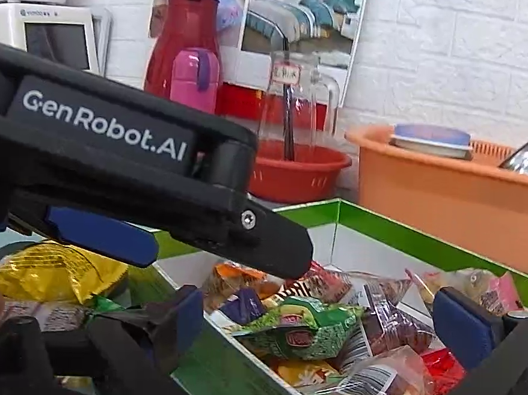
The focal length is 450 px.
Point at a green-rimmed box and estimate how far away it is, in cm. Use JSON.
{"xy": [219, 373], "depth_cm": 19.5}
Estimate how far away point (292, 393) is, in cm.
15.6
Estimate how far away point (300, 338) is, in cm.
20.0
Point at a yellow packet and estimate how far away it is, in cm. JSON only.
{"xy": [48, 269], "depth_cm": 26.4}
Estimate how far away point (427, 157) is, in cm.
42.6
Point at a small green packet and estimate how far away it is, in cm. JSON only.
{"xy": [302, 329], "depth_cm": 19.8}
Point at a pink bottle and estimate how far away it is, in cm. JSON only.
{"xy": [195, 74], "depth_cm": 53.9}
